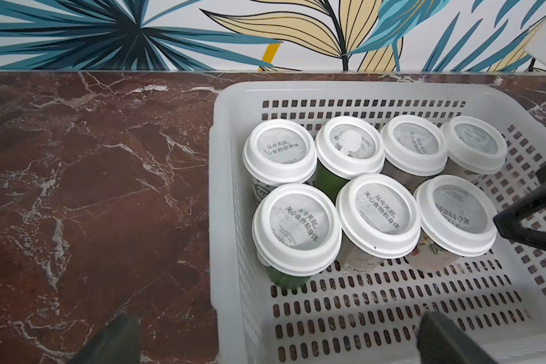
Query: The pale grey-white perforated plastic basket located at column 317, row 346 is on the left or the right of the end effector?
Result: right
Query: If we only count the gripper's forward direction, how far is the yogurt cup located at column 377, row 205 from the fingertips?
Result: ~0.159 m
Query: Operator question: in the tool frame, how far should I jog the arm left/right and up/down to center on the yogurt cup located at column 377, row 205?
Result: right 0.086 m; down 0.077 m
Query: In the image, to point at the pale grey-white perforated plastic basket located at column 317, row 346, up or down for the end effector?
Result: down
